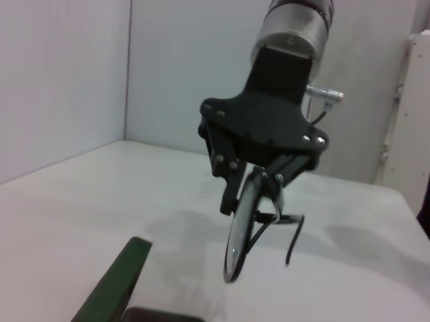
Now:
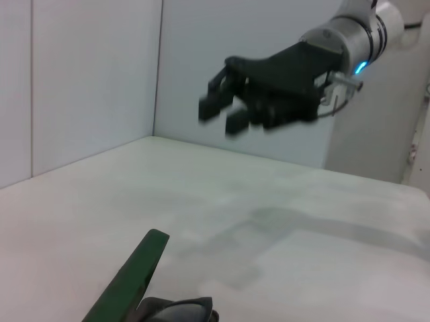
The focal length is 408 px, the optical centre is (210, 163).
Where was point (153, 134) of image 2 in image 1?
[124, 138]
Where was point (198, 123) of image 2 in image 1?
[171, 127]
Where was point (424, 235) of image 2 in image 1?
[402, 237]
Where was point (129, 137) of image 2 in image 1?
[98, 142]
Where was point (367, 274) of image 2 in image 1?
[348, 281]
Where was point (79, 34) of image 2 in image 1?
[40, 33]
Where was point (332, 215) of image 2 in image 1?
[309, 220]
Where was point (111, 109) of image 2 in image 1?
[77, 112]
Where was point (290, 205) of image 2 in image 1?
[267, 210]
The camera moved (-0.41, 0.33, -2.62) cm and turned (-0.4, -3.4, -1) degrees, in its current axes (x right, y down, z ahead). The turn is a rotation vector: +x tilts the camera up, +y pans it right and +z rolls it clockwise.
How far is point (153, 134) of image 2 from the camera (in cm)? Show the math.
Match in image 1: (124, 138)
Lens distortion: small
With the camera's turn undone = (124, 138) rotated by (0.4, 3.4, 1) degrees = (149, 134)
Shift in x = 149 - 153 = -4 px, too small to triangulate
Depth by eye ≈ 95.4 cm
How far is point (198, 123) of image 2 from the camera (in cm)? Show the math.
Match in image 1: (171, 127)
Lens distortion: small
With the camera's turn undone = (171, 127) rotated by (0.4, 3.4, 1) degrees = (196, 124)
Shift in x = 196 - 198 = -2 px, too small to triangulate
Depth by eye ≈ 91.6 cm
